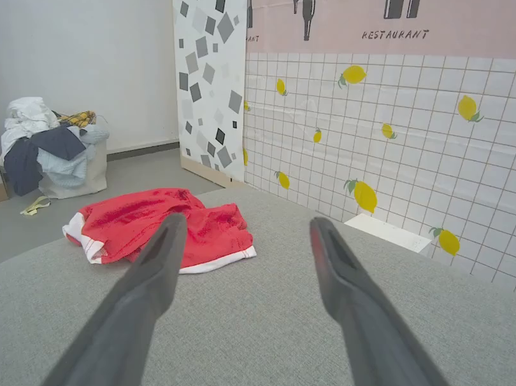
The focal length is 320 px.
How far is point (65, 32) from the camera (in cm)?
160.9
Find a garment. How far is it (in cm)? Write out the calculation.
Pixel: (22, 172)
Edges: (18, 140), (26, 193)
Size in the image = sqrt((26 - 18)^2 + (193 - 140)^2) = 54 px
Real size ≈ 22.4 cm
Distance = focal length * real size / size in the image = 320 * 22.4 / 54 = 132.7 cm
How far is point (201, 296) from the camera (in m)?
0.342
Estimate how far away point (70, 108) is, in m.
1.747
